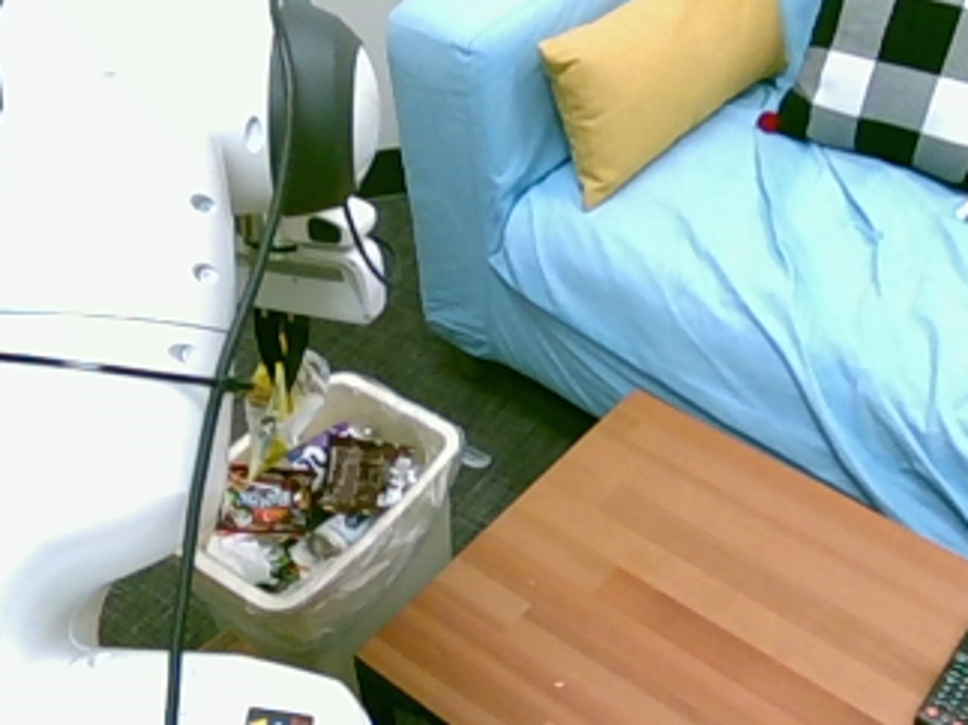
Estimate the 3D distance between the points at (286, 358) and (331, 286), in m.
0.103
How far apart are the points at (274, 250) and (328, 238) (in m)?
0.060
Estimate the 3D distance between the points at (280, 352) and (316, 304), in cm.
7.6
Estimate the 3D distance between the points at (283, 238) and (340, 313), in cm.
9.0
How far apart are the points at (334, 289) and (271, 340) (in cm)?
9.9
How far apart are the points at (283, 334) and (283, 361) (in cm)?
3.0
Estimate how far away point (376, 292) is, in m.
1.094
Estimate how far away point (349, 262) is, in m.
1.065
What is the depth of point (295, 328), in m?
1.132
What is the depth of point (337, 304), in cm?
109.9
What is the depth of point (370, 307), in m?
1.090
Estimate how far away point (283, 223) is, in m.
1.046
